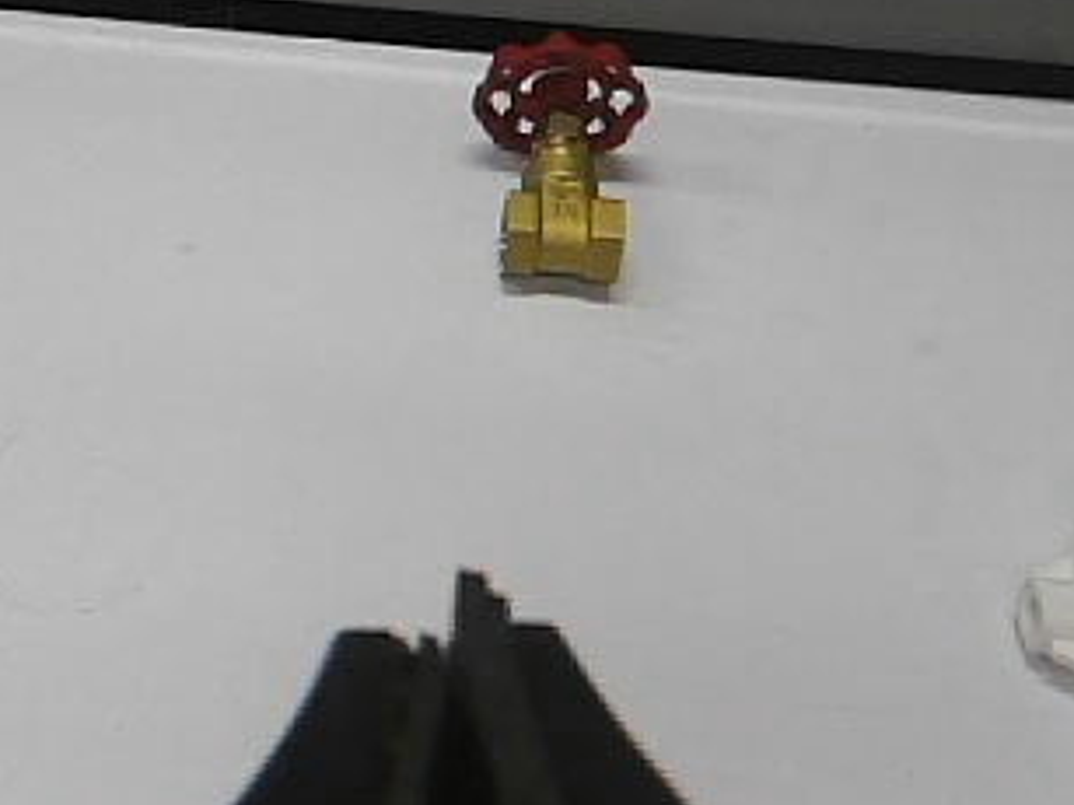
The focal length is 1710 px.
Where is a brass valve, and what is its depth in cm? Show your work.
Pixel: (557, 99)
Edge pixels: (547, 270), (566, 37)
Apparent span = √((566 − 547)² + (270 − 37)²) = 234 px
True span ≈ 7.0 cm
Distance from the camera = focal length × true span ÷ apparent span = 1710 × 7.0 ÷ 234 = 51.2 cm
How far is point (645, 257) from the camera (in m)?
0.508
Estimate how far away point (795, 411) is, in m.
0.464
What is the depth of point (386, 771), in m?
0.099
